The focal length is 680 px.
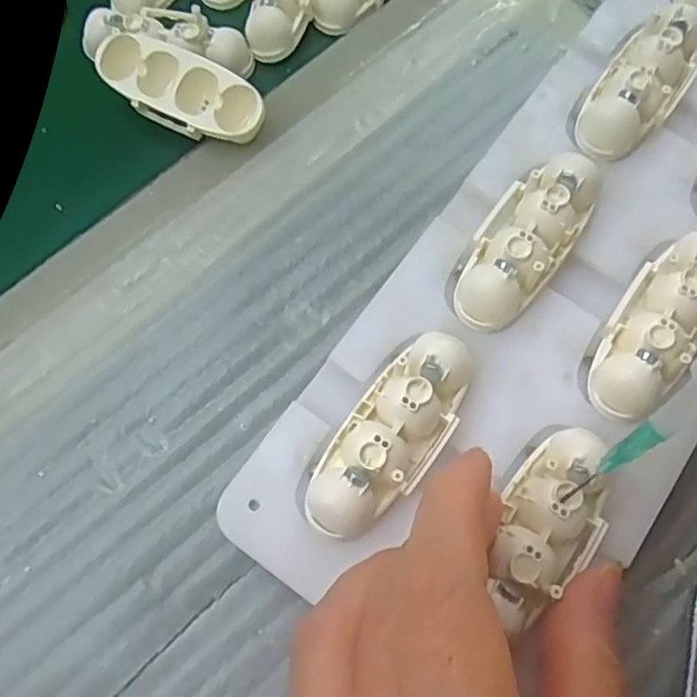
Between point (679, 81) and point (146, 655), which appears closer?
point (146, 655)

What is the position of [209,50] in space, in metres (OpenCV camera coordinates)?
(-0.051, -0.110, 0.252)

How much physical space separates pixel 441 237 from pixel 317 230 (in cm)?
4.5

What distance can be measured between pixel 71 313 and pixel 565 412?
15.8 centimetres

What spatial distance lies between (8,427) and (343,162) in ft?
0.460

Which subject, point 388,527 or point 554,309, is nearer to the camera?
point 388,527

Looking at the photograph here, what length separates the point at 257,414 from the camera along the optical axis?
8.33 inches

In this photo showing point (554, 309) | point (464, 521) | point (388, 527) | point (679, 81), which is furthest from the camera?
point (679, 81)

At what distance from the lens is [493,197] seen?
21.7 cm

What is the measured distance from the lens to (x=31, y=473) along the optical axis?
0.656 feet

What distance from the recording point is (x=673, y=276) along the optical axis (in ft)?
0.645

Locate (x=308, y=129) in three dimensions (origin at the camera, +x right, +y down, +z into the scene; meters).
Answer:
(-0.015, -0.080, 0.248)

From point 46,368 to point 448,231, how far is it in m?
0.133

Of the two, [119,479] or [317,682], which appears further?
[119,479]

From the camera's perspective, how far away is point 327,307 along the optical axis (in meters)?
0.224

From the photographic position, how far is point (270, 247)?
0.230m

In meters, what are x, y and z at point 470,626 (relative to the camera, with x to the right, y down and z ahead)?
(0.021, 0.049, 0.119)

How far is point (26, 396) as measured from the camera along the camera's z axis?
8.25 inches

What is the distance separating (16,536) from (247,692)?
0.079 meters

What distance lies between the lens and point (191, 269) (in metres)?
0.226

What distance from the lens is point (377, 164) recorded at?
24.3 centimetres

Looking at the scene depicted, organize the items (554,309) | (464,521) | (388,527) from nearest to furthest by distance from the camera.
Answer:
(464,521), (388,527), (554,309)

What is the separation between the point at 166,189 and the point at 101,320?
5.4 cm
